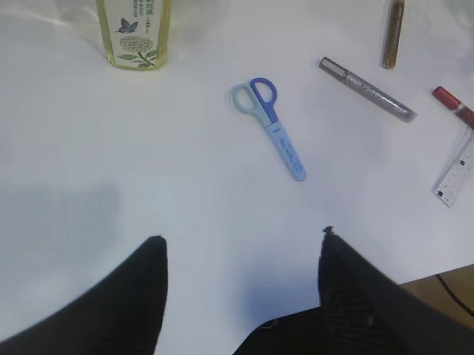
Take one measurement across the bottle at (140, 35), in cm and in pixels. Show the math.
True size ~ 5.7 cm
Edge pixels: (102, 35), (168, 35)
Size in pixels = 168 - 102 = 66 px
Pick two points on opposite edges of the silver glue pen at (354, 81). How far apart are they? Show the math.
True size ~ 12.9 cm
Edge pixels: (321, 60), (412, 119)
Size in pixels = sqrt((412 - 321)**2 + (119 - 60)**2) = 108 px
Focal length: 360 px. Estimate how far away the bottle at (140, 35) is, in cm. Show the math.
Distance from the camera = focal length * true size / size in pixels = 360 * 5.7 / 66 = 31.1 cm
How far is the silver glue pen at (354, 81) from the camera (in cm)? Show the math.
Distance from the camera = focal length * true size / size in pixels = 360 * 12.9 / 108 = 43.0 cm
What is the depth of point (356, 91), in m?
0.431
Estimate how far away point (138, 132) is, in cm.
35.7
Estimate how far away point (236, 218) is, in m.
0.358
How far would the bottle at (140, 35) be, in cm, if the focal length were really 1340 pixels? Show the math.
Distance from the camera = focal length * true size / size in pixels = 1340 * 5.7 / 66 = 115.7 cm
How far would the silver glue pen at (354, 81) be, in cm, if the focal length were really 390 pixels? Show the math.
Distance from the camera = focal length * true size / size in pixels = 390 * 12.9 / 108 = 46.6 cm
